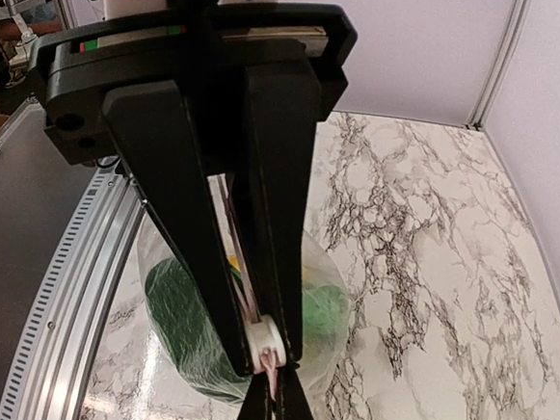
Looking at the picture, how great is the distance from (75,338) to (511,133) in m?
0.91

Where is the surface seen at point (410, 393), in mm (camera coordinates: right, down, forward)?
(162, 223, 344)

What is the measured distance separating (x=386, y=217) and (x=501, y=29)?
0.55 metres

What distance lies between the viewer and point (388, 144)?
0.64m

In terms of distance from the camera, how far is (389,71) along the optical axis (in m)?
0.70

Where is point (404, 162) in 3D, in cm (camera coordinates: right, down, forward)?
(24.1, -9.2, 61.0)

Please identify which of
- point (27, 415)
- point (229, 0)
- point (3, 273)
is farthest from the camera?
point (3, 273)

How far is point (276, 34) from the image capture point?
0.09 m

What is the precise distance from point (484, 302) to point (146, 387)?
0.48m

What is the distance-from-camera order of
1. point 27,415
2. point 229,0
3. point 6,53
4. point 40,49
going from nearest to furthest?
point 40,49
point 229,0
point 27,415
point 6,53

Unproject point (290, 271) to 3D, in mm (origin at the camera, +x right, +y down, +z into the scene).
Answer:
(3, 15, 83)

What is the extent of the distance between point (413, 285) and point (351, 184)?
0.679 ft

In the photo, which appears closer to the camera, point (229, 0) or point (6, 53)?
point (229, 0)

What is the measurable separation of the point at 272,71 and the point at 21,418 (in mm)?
502

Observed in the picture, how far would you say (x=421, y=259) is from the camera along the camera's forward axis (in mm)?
471

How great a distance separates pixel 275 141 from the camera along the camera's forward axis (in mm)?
79

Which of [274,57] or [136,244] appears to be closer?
[274,57]

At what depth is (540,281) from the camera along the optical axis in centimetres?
44.1

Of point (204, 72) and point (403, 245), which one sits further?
point (403, 245)

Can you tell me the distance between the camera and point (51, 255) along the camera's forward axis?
450mm

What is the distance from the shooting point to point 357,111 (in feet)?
2.56

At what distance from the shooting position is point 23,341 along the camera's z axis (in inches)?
13.93
